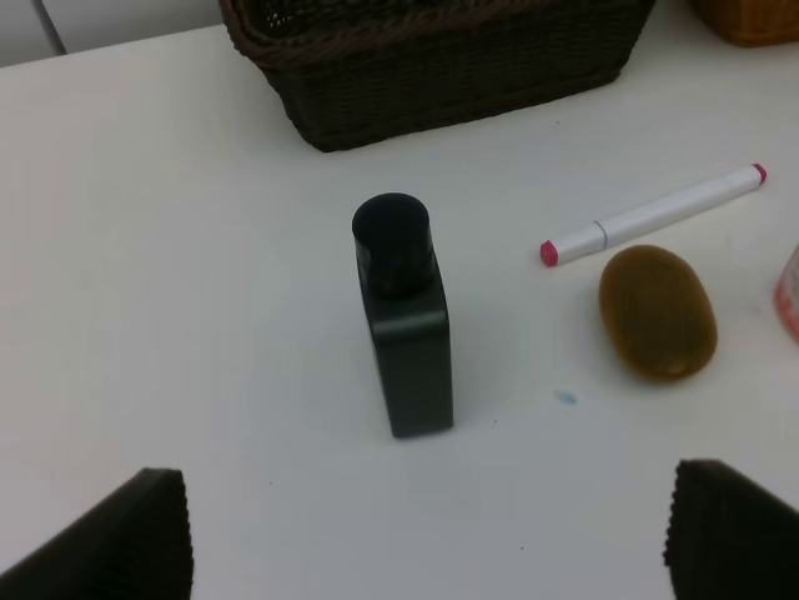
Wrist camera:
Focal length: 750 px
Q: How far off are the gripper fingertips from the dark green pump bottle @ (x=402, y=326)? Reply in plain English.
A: From the end effector fingertips to the dark green pump bottle @ (x=402, y=326) it is 19.7 centimeters.
